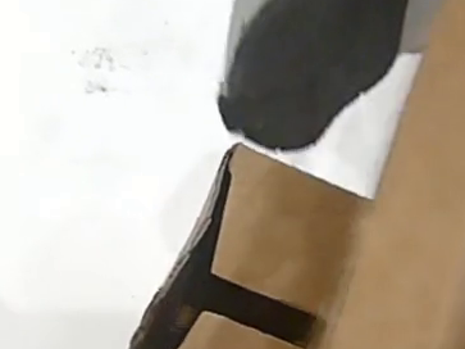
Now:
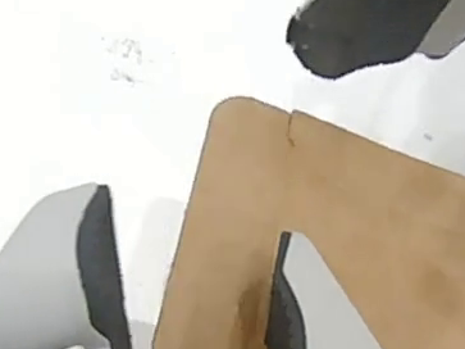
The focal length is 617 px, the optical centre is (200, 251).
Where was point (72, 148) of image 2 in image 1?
[58, 172]
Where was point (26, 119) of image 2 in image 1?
[11, 151]
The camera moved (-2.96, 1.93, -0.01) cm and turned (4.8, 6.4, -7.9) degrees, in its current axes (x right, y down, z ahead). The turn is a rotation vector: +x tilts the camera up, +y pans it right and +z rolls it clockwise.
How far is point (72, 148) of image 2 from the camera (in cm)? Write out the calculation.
Match in image 1: (58, 172)
Lens distortion: small
With the camera's turn undone = (58, 172) rotated by (-4.8, -6.4, 7.9) degrees = (-6, 198)
Disparity in x = -6 − 72 = -78 px
Pixels from centre = -6 − 200 = -206 px
Depth = (focal length × move right − pixels from centre × move ahead) ÷ disparity = (617 × (-2.96) − (-206) × (-0.01)) ÷ (-78) = (-1826.32 − 2.06) ÷ (-78) = -1828.38 ÷ (-78) = 23.4 cm
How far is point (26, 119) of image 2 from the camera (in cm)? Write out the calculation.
Match in image 1: (11, 151)
Lens distortion: small
With the camera's turn undone = (11, 151) rotated by (-4.8, -6.4, 7.9) degrees = (-52, 170)
Disparity in x = -52 − 26 = -78 px
Pixels from centre = -52 − 200 = -252 px
Depth = (focal length × move right − pixels from centre × move ahead) ÷ disparity = (617 × (-2.96) − (-252) × (-0.01)) ÷ (-78) = (-1826.32 − 2.52) ÷ (-78) = -1828.84 ÷ (-78) = 23.4 cm
